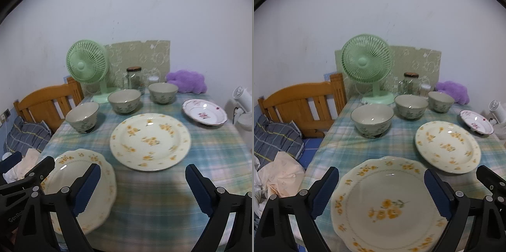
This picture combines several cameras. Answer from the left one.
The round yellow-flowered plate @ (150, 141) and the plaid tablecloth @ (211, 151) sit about 6.9 in from each other.
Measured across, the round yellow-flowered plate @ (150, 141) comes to 8.1 in.
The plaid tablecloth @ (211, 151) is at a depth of 11.4 in.
